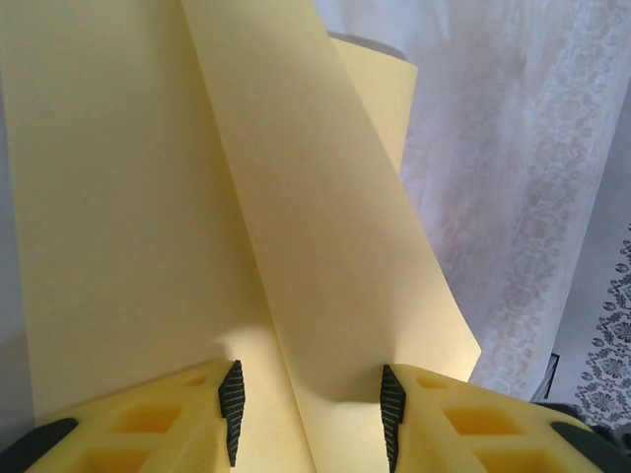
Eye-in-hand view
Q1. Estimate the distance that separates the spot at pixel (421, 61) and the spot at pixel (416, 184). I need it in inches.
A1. Around 1.6 inches, point to point.

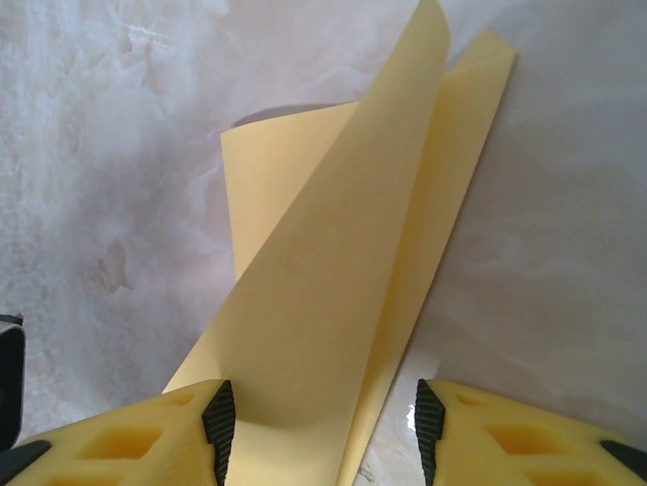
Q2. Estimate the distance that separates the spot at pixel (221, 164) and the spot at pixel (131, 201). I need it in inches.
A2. Around 3.0 inches, point to point.

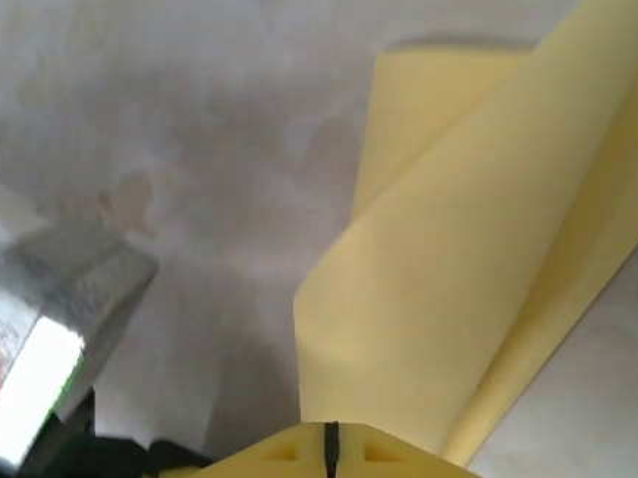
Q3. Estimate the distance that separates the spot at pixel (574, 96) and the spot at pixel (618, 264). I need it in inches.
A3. Around 1.4 inches, point to point.

